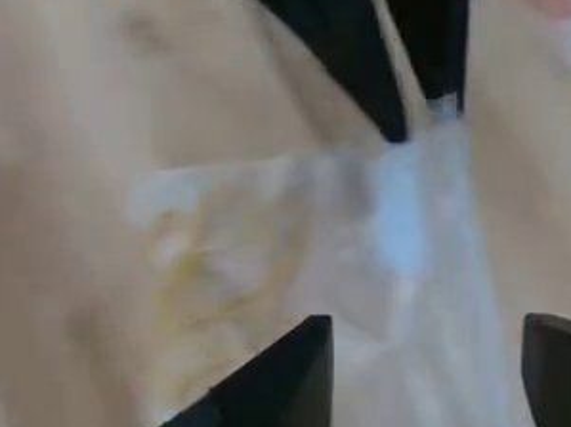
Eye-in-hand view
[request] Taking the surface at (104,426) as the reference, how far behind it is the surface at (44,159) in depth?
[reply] Approx. 4.4cm.
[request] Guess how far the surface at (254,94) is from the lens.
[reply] Approx. 31.2cm.
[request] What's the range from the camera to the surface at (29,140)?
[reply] Approx. 31.3cm.
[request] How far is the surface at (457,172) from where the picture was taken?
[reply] Approx. 28.9cm.
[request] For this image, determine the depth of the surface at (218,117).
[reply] Approx. 30.9cm.
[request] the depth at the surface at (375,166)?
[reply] Approx. 29.3cm.
